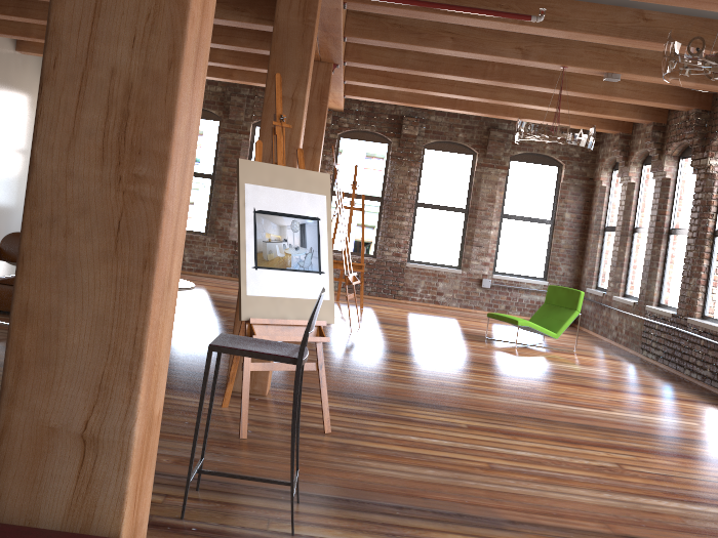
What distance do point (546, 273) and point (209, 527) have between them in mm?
12716

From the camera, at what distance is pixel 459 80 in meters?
10.9

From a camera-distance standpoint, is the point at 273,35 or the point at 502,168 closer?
the point at 273,35

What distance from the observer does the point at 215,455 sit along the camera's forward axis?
4695 millimetres

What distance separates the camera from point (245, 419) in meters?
5.12

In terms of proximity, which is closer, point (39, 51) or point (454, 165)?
point (39, 51)

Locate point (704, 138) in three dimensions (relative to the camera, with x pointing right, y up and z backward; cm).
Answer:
(405, 153, -1069)

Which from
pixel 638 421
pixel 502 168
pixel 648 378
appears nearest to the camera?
pixel 638 421

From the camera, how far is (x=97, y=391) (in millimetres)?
1881

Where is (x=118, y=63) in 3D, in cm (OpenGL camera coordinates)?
(-49, 42, -184)

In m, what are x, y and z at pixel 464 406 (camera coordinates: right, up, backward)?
(0.80, -1.04, -6.97)

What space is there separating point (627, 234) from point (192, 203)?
7179mm

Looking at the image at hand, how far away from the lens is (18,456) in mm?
1886

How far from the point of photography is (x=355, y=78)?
1202 cm

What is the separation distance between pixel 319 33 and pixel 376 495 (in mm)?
5689

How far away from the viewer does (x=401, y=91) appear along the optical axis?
13.5 metres

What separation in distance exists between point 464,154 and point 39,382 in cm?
1415

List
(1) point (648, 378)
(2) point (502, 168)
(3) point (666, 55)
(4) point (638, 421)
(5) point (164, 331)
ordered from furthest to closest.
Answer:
(2) point (502, 168)
(1) point (648, 378)
(4) point (638, 421)
(3) point (666, 55)
(5) point (164, 331)

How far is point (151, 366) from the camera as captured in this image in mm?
1949

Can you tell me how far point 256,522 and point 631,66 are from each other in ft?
22.8

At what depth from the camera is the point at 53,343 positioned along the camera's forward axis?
1.87m

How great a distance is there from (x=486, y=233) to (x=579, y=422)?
879 centimetres

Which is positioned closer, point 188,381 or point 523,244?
point 188,381
